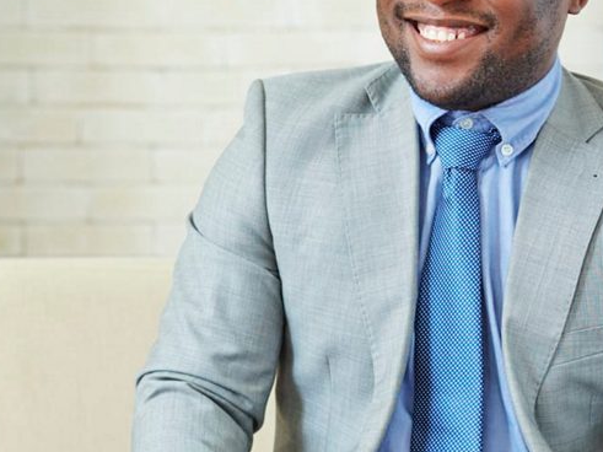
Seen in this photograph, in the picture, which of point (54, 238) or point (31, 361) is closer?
point (31, 361)

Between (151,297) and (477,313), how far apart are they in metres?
0.61

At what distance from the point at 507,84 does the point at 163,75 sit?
161 centimetres

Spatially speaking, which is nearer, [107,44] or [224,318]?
[224,318]

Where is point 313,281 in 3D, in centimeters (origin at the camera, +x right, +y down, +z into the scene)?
(1, 6, 173)

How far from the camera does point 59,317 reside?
6.99 feet

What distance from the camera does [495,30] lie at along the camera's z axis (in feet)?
5.57

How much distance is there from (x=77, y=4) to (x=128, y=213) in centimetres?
45

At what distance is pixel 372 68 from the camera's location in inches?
74.1

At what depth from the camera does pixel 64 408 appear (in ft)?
6.95

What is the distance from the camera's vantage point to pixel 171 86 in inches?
128

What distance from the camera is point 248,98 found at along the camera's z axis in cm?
186

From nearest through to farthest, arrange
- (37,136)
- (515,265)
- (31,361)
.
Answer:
1. (515,265)
2. (31,361)
3. (37,136)

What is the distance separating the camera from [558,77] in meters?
1.80

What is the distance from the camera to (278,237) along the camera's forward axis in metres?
1.76

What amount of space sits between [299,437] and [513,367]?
28 cm

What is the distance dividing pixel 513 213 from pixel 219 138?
1584mm

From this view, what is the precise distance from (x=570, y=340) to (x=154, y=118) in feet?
5.66

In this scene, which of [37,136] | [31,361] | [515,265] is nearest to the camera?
[515,265]

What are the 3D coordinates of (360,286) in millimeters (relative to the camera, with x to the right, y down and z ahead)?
(65, 67, 1703)

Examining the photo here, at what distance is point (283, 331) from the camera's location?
70.7 inches

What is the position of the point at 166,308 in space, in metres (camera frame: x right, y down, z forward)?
(-0.16, 0.10, 1.81)

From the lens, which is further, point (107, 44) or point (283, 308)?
point (107, 44)
